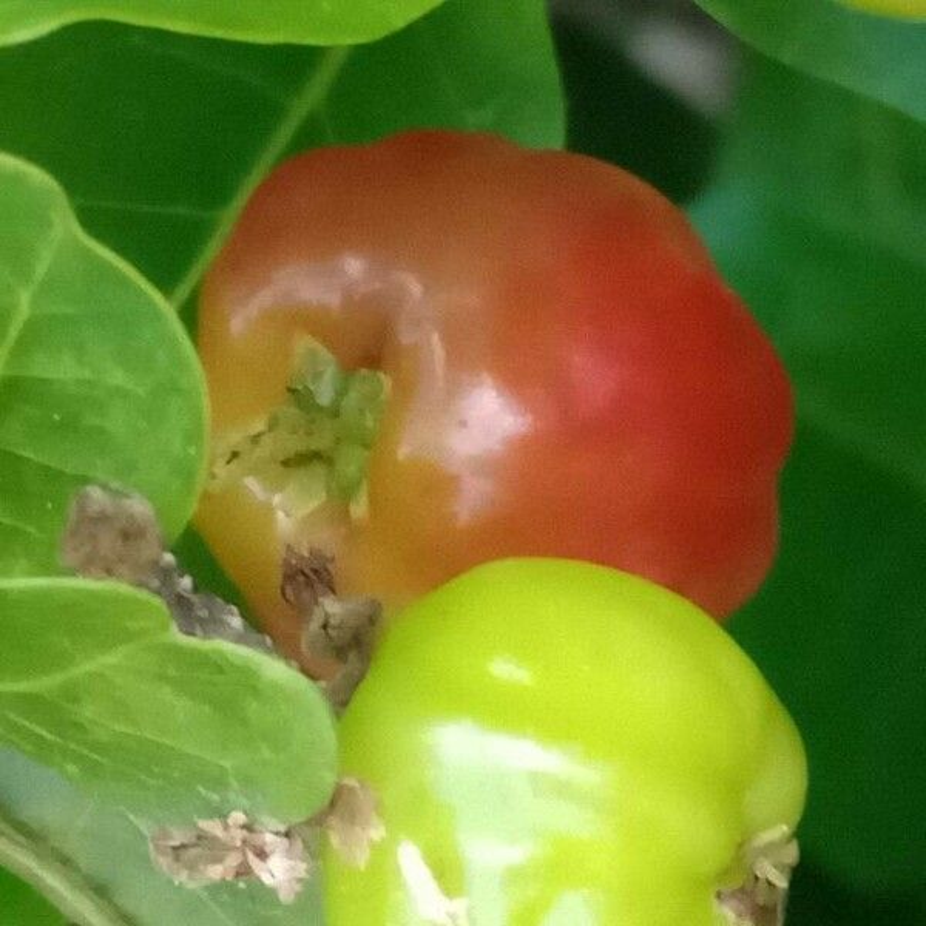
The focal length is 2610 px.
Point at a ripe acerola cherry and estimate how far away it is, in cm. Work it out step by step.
Position in the image: (480, 377)
Edge pixels: (202, 331), (790, 428)
Apparent size = sqrt((790 - 202)**2 + (428 - 331)**2) = 596 px
True size ~ 2.1 cm
Distance = focal length * true size / apparent size = 2610 * 2.1 / 596 = 9.2 cm
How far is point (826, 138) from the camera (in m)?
0.117
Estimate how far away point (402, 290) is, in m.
0.091
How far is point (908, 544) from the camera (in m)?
0.117
